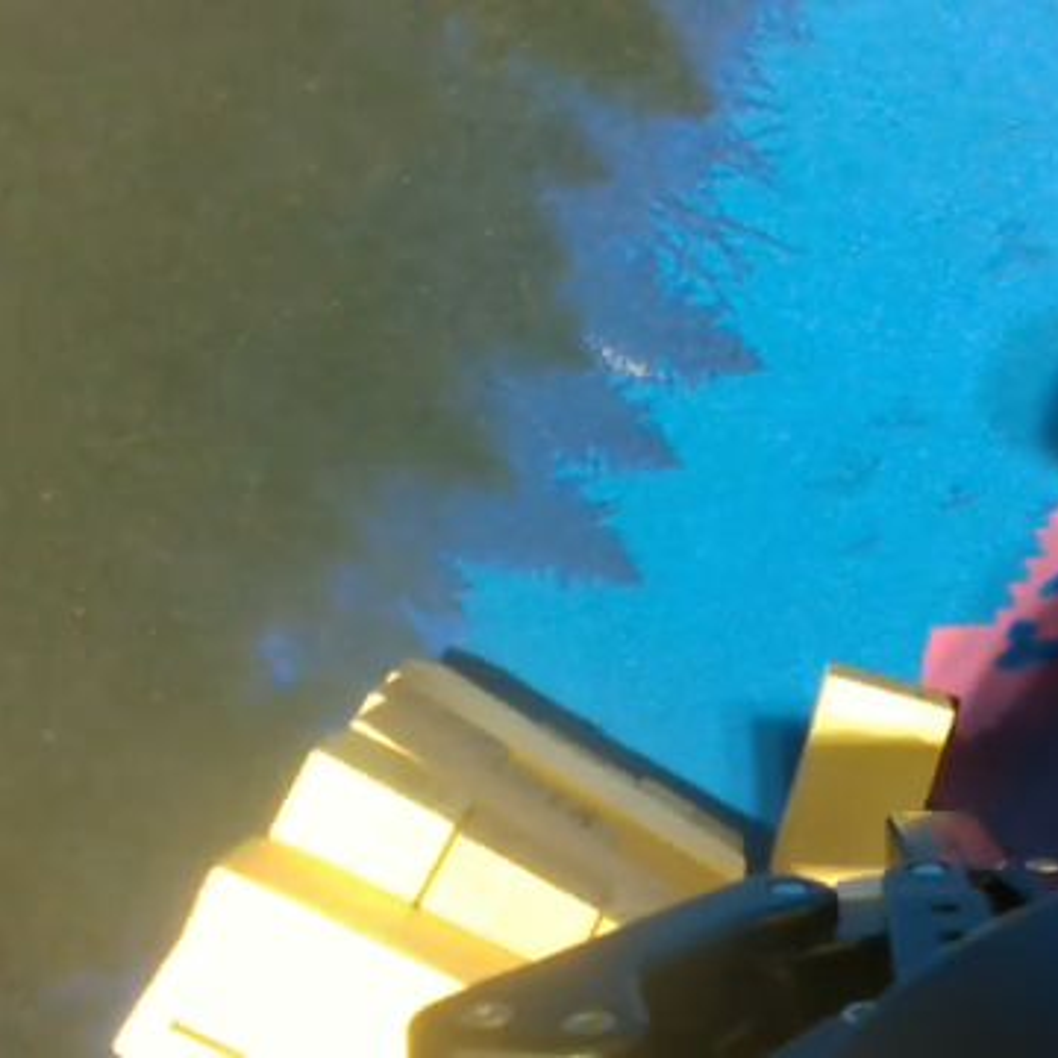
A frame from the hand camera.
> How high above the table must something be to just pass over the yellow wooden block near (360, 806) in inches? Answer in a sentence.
Its top is 2.9 inches up.
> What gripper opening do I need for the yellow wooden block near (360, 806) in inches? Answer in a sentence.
I'd estimate 1.0 inches.
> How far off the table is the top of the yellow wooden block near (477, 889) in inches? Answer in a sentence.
Its top is 2.9 inches up.
